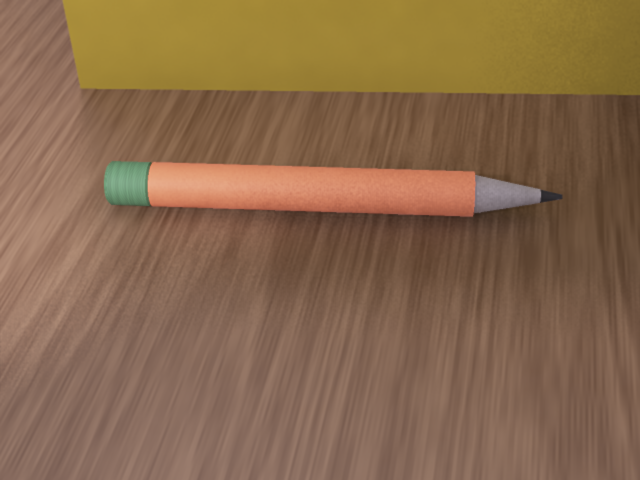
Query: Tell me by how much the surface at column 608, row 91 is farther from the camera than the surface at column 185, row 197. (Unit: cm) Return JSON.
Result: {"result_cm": 5.3}
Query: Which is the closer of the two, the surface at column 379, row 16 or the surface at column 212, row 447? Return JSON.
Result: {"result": "surface at column 212, row 447"}
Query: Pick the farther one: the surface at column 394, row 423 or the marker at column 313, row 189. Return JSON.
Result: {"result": "marker at column 313, row 189"}
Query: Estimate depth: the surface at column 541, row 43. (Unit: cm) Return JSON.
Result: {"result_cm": 36.8}
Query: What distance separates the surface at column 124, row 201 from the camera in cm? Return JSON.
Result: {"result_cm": 33.1}
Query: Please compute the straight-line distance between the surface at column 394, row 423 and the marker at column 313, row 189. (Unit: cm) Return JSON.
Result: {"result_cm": 8.7}
